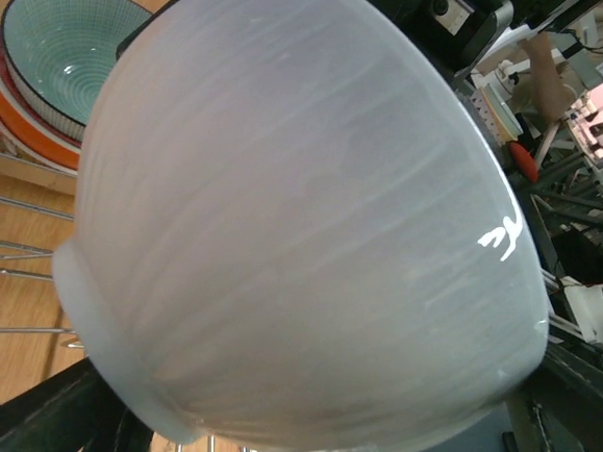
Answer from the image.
the pale green patterned bowl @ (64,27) sideways correction	7 in left.
remaining stroke from the fingertips to the pale green patterned bowl	8 in.
